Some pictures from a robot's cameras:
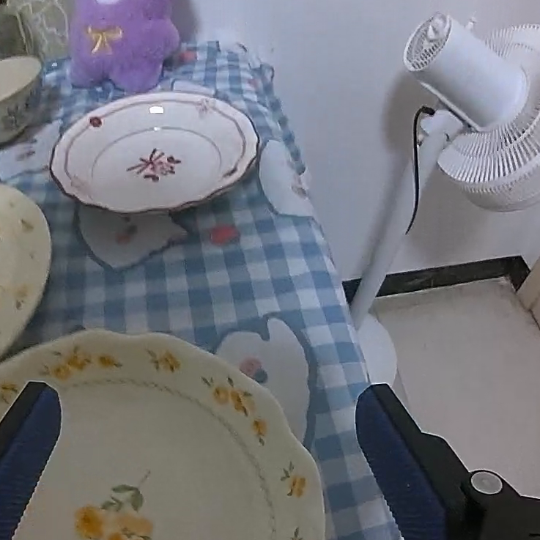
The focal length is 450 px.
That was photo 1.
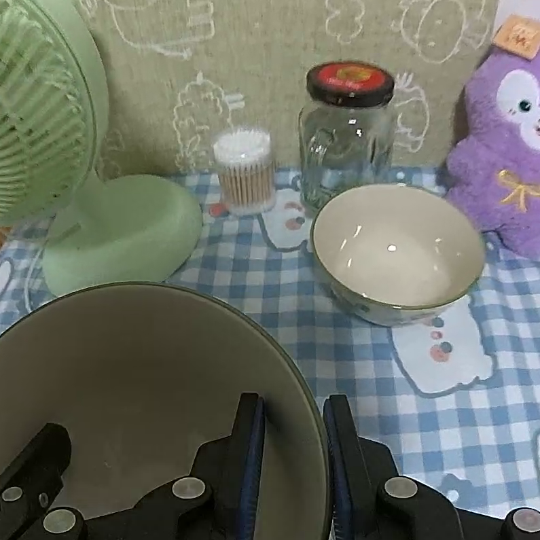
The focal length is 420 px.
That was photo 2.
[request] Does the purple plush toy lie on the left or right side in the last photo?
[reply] right
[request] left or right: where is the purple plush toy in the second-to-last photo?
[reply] left
